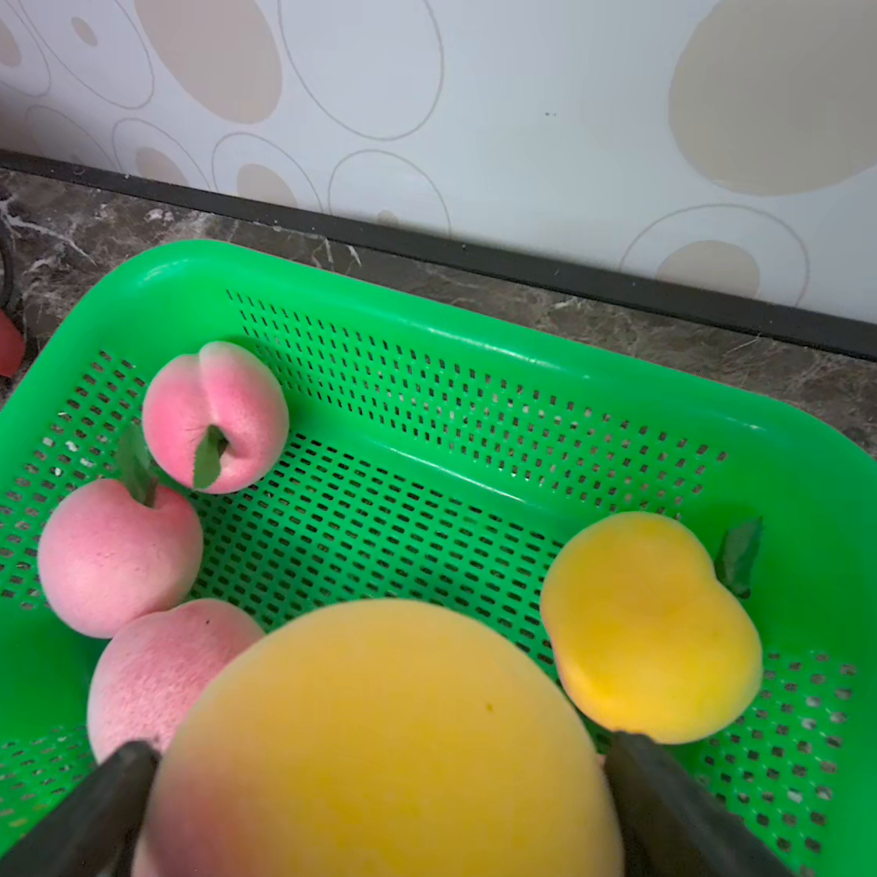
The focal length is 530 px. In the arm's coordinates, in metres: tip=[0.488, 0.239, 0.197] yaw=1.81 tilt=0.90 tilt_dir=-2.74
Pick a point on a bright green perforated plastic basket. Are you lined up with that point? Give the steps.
Bright green perforated plastic basket: at (478, 434)
Where the gripper would land, going straight down: (388, 763)
Offset right in the image ≈ 0.020 m
Offset up in the image ≈ 0.127 m
Image right, in the arm's axes = (cos(yaw), sin(yaw)) = (cos(1.81), sin(1.81)) = (-0.237, 0.972)
Image up, in the arm's axes = (-sin(yaw), cos(yaw)) = (-0.972, -0.237)
Move = offset right * image right + offset up * image up = 0.020 * (-0.237, 0.972) + 0.127 * (-0.972, -0.237) = (-0.128, -0.011) m
New position = tip + move = (0.488, 0.239) + (-0.128, -0.011) = (0.360, 0.228) m
Distance to move = sqrt((-0.128)^2 + (-0.011)^2) = 0.128 m
Lined up (within 0.02 m)? 0.128 >= 0.02, so no
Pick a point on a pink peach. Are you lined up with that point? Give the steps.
Pink peach: at (119, 551)
Where the gripper would land, going straight down: (388, 763)
Offset right in the image ≈ -0.148 m
Offset up in the image ≈ 0.071 m
Image right, in the arm's axes = (cos(yaw), sin(yaw)) = (cos(1.81), sin(1.81)) = (-0.237, 0.972)
Image up, in the arm's axes = (-sin(yaw), cos(yaw)) = (-0.972, -0.237)
Move = offset right * image right + offset up * image up = -0.148 * (-0.237, 0.972) + 0.071 * (-0.972, -0.237) = (-0.034, -0.161) m
New position = tip + move = (0.488, 0.239) + (-0.034, -0.161) = (0.454, 0.078) m
Distance to move = sqrt((-0.034)^2 + (-0.161)^2) = 0.165 m
Lined up (within 0.02 m)? 0.165 >= 0.02, so no
